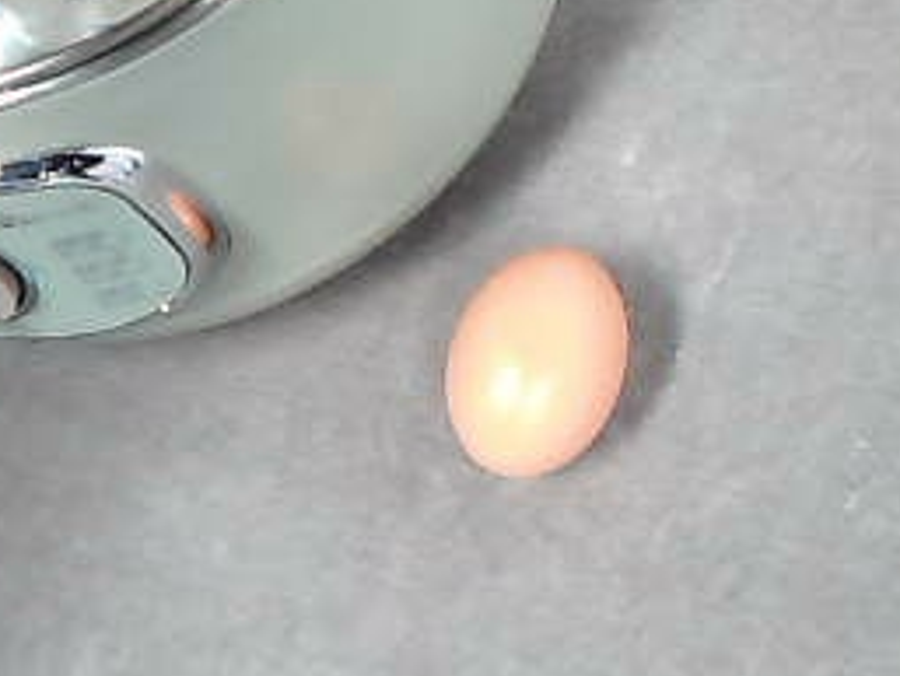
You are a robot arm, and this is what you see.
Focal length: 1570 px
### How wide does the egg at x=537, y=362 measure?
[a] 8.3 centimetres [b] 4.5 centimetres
b

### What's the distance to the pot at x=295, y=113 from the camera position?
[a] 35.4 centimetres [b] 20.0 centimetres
a

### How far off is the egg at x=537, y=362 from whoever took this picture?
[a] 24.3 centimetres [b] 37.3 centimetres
b

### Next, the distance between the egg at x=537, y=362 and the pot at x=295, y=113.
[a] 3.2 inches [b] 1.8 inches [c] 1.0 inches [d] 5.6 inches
a

